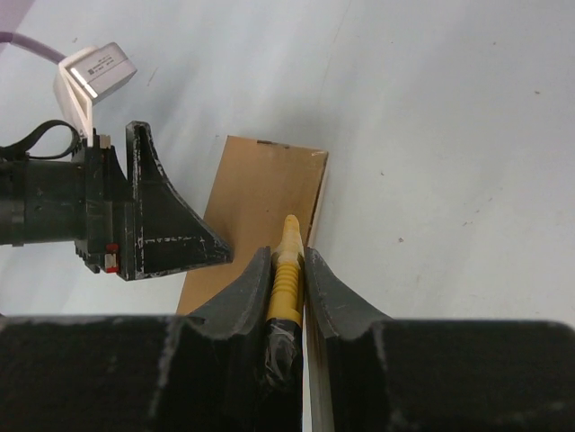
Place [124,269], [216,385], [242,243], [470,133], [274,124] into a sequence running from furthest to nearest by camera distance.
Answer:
[274,124] > [470,133] > [242,243] > [124,269] > [216,385]

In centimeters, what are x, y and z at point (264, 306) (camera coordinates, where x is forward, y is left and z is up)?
(9.5, 0.7, -2.4)

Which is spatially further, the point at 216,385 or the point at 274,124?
the point at 274,124

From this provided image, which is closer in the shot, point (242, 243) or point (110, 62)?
point (110, 62)

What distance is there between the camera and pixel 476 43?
34.4 centimetres

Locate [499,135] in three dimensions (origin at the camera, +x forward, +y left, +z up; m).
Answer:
(0.319, -0.191, 0.076)

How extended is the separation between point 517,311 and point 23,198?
14.38 inches

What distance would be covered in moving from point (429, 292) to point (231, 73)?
308 mm

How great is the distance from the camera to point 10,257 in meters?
0.396

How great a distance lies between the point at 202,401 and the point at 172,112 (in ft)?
1.312

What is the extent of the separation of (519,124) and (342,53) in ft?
0.611

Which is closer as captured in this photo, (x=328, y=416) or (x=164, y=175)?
(x=328, y=416)

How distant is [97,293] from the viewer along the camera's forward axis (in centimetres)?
36.4

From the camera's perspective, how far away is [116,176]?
9.42 inches

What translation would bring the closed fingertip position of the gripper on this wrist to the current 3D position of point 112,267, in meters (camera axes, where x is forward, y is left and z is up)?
(0.083, 0.118, -0.016)

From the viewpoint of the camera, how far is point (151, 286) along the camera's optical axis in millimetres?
353

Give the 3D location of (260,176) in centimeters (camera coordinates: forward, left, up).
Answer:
(30.0, 2.7, 3.5)

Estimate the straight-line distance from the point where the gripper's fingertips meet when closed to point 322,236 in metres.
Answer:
0.183

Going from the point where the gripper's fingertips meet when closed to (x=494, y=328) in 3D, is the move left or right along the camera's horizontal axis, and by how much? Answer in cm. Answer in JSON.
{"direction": "right", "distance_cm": 2.1}

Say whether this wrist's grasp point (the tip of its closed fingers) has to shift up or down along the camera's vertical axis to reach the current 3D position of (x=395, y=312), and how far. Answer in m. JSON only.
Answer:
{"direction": "down", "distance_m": 0.064}

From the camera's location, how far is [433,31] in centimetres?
35.6

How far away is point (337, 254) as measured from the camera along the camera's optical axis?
32.3cm

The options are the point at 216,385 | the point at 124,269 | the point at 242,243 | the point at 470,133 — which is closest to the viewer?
the point at 216,385

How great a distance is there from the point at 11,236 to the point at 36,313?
0.207 metres

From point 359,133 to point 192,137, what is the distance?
18.0cm

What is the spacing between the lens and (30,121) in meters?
0.438

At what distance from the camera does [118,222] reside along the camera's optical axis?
0.227 m
